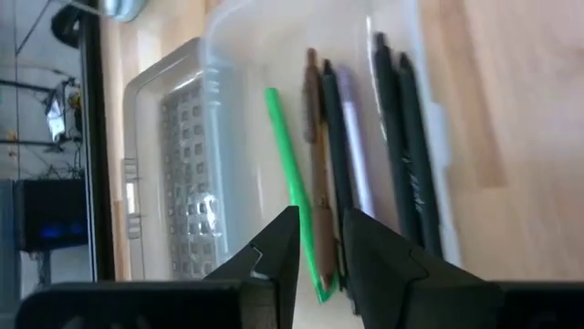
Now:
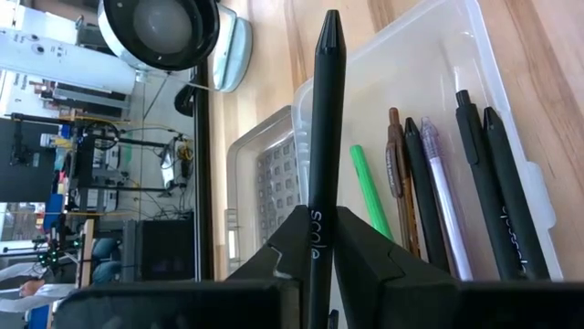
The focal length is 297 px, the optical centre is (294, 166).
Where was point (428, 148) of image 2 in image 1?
[343, 92]
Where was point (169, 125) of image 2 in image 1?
[54, 65]
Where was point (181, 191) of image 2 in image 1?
[76, 146]
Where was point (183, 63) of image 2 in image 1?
out of view
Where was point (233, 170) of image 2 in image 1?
[131, 114]
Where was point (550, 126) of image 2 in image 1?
[452, 75]
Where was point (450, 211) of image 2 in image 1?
[359, 156]
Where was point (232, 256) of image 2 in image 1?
[131, 211]
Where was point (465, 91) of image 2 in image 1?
[384, 34]
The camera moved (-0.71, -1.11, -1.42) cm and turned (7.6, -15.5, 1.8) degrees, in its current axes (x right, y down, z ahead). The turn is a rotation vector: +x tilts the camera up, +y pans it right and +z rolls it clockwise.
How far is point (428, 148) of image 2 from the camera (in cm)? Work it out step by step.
In image 1: (343, 92)
Lens distortion: small
Without the rotation = (343, 92) rotated by (-7.6, 15.5, -1.8) degrees = (427, 126)
Parallax in y = 126 − 148 = -22 px
Pixels from centre = 126 − 166 = -40 px
Depth = (focal length × move down − pixels from centre × move ahead) / parallax = (297 × (-1.11) − (-40) × (-1.42)) / (-22) = (-329.67 − 56.8) / (-22) = -386.47 / (-22) = 17.6 cm
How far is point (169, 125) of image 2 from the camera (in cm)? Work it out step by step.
In image 1: (54, 65)
Lens distortion: small
Without the rotation = (54, 65) rotated by (-7.6, 15.5, -1.8) degrees = (168, 124)
Parallax in x = 168 − 169 = -1 px, too small to triangulate
Estimated depth ≈ 326.4 cm
